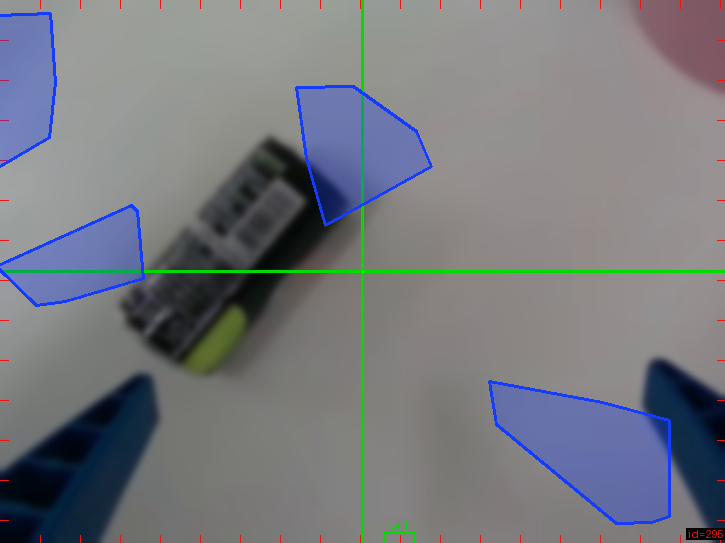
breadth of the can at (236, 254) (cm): 5
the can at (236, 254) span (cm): 10
